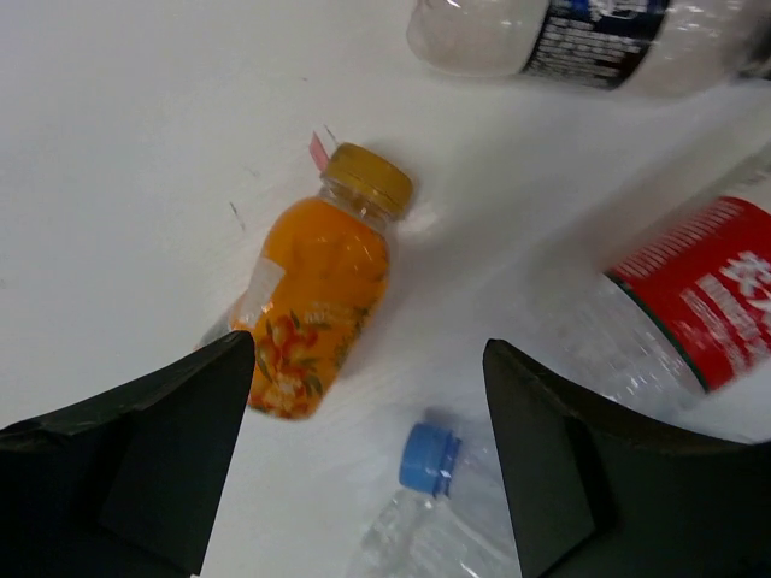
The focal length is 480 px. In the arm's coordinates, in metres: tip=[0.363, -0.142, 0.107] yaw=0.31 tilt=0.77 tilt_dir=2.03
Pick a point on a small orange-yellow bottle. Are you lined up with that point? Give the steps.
Small orange-yellow bottle: at (319, 277)
Where the gripper would land, going straight down: (400, 302)
Gap right in the image ≈ -0.027 m
Gap up in the image ≈ 0.018 m
Image right, in the arm's axes = (cos(yaw), sin(yaw)) = (cos(0.31), sin(0.31)) = (0.952, 0.305)
Image up, in the arm's axes = (-sin(yaw), cos(yaw)) = (-0.305, 0.952)
Move = gap right · image right + gap up · image up = -0.027 · (0.952, 0.305) + 0.018 · (-0.305, 0.952) = (-0.031, 0.009) m
New position = tip + move = (0.363, -0.142) + (-0.031, 0.009) = (0.332, -0.133) m
Length of the move = √((-0.031)² + 0.009²) = 0.032 m
Lined up (within 0.02 m)? 0.032 ≥ 0.02, so no
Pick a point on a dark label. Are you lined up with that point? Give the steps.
Dark label: at (593, 42)
Where the gripper would land, going straight down: (400, 302)
Gap right in the image ≈ 0.074 m
Gap up in the image ≈ 0.104 m
Image right, in the arm's axes = (cos(yaw), sin(yaw)) = (cos(0.31), sin(0.31)) = (0.952, 0.305)
Image up, in the arm's axes = (-sin(yaw), cos(yaw)) = (-0.305, 0.952)
Move = gap right · image right + gap up · image up = 0.074 · (0.952, 0.305) + 0.104 · (-0.305, 0.952) = (0.039, 0.122) m
New position = tip + move = (0.363, -0.142) + (0.039, 0.122) = (0.402, -0.020) m
Length of the move = √(0.039² + 0.122²) = 0.128 m
Lined up (within 0.02 m)? 0.128 ≥ 0.02, so no
